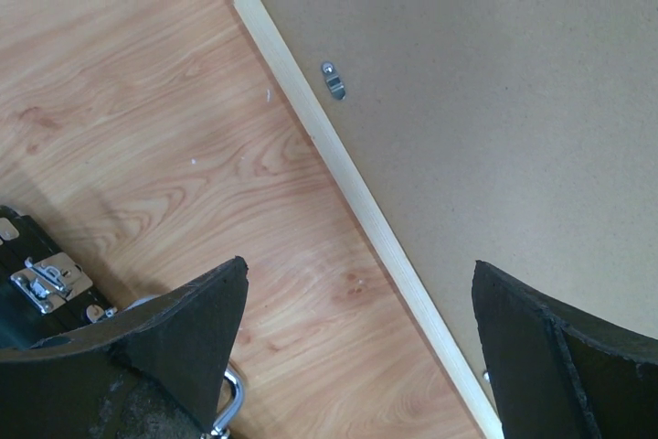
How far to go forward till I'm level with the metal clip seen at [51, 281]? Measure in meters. 0.04 meters
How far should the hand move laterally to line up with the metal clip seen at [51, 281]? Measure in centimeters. 18 centimeters left
